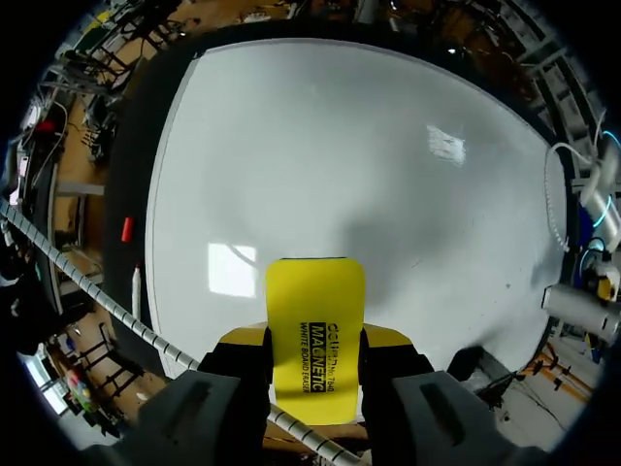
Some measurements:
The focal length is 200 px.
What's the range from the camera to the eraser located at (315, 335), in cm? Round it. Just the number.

9

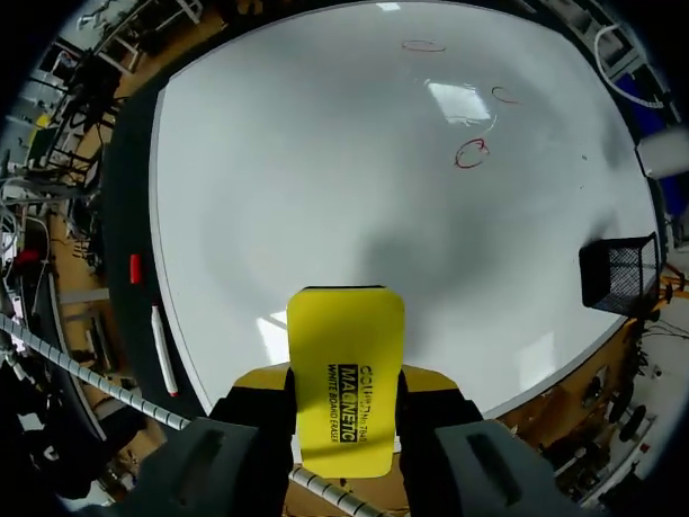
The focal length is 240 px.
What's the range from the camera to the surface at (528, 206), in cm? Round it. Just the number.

18

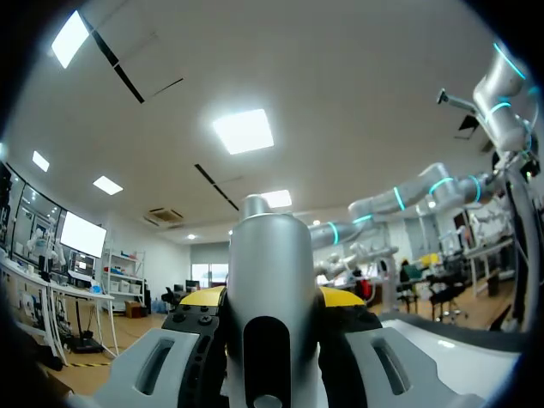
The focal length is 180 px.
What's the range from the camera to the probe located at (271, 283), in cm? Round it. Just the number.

8

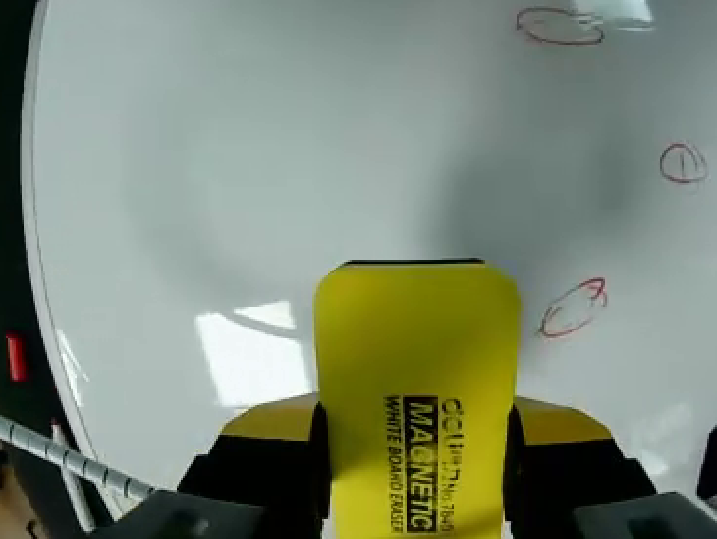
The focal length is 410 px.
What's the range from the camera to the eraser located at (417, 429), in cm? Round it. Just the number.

9

